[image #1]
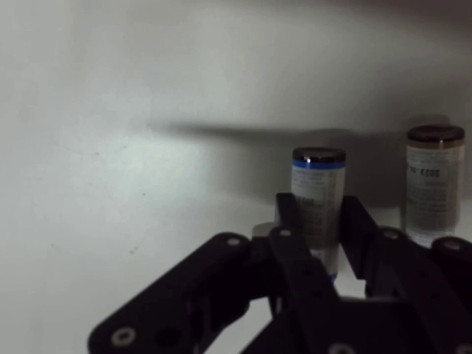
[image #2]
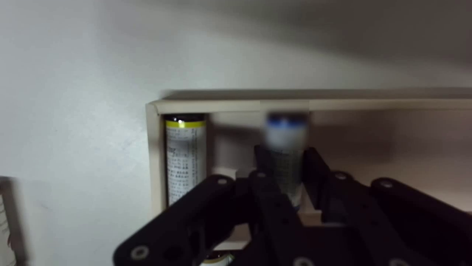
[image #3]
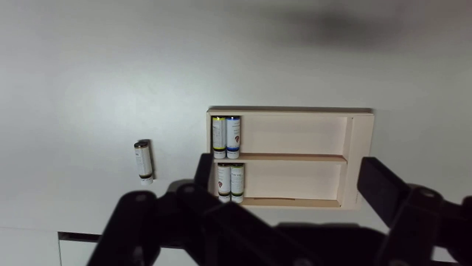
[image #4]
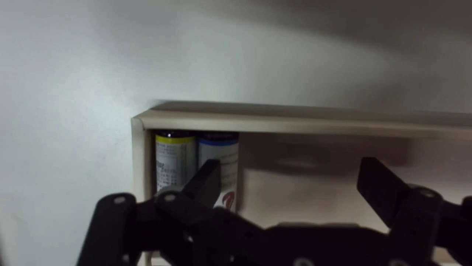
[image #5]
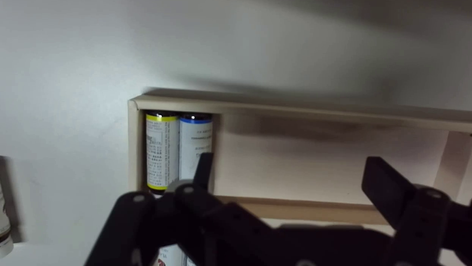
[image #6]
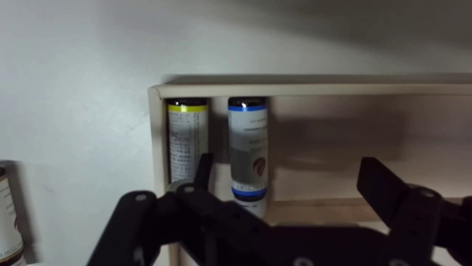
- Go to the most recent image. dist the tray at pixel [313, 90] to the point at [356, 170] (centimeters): 7.5
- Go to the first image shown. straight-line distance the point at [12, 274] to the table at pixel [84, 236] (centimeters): 5.1
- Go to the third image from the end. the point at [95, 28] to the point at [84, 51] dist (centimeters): 1.5
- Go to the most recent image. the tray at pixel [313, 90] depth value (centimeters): 15.8
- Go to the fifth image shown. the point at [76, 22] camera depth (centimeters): 19.8
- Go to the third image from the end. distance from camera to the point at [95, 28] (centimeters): 15.3
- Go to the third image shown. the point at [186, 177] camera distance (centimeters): 51.7
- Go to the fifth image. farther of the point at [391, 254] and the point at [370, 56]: point at [370, 56]
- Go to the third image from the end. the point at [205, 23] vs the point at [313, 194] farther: point at [313, 194]
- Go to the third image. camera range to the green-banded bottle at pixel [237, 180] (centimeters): 50.1
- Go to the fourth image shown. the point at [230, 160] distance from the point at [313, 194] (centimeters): 7.0
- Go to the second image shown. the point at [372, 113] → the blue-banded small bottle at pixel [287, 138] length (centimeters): 7.1
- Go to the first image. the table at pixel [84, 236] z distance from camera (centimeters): 20.4
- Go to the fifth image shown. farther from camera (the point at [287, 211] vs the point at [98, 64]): point at [287, 211]
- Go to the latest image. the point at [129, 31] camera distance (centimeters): 16.5
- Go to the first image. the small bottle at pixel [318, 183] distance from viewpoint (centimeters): 15.5
